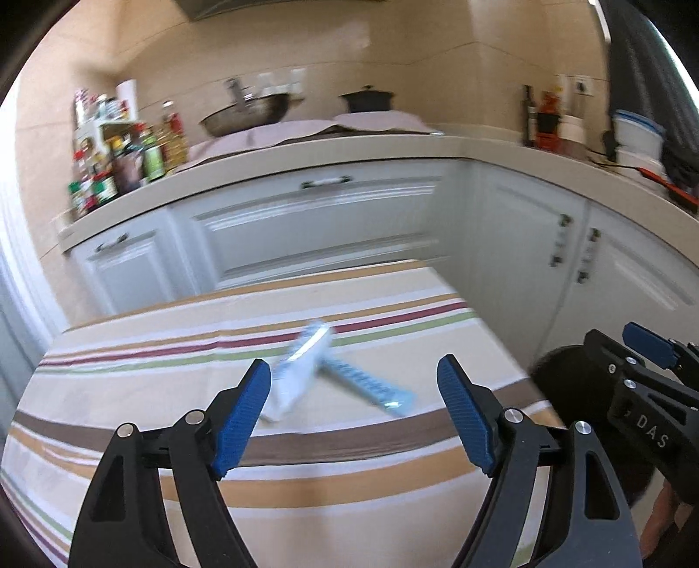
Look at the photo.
<question>Tell me if the pale blue strip @ (371, 387) is farther away than pixel (329, 306). Reply YES or NO.</question>
<answer>NO</answer>
<question>The desk @ (306, 463) is how far from the camera (centimetres)? Digits only.</question>
<answer>16.3</answer>
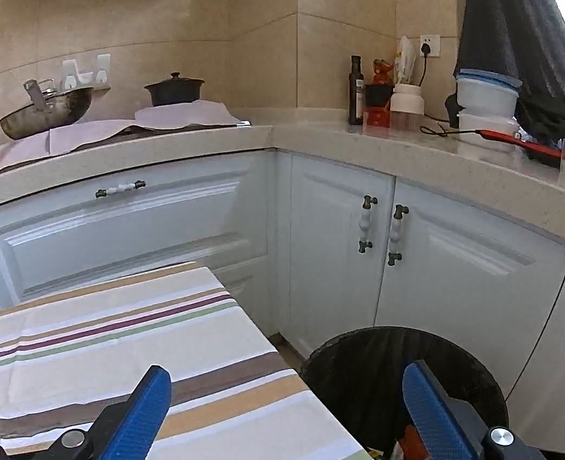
<question>Tell me if pixel (364, 388) is farther away than pixel (283, 72). Reply YES or NO.</question>
<answer>NO</answer>
<question>The striped cloth @ (65, 367) is how far from the camera (centimetres)? Digits only.</question>
<answer>27.8</answer>
